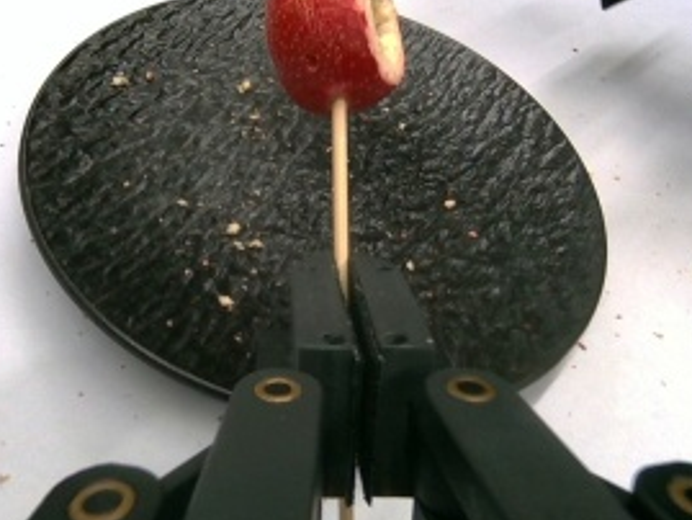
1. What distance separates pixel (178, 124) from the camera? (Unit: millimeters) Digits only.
208
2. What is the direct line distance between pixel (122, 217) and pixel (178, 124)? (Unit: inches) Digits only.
2.1
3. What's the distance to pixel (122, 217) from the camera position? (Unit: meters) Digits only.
0.171
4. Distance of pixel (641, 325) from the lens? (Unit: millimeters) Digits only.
221
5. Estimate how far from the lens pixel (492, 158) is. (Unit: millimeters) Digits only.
237
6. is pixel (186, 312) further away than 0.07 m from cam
yep
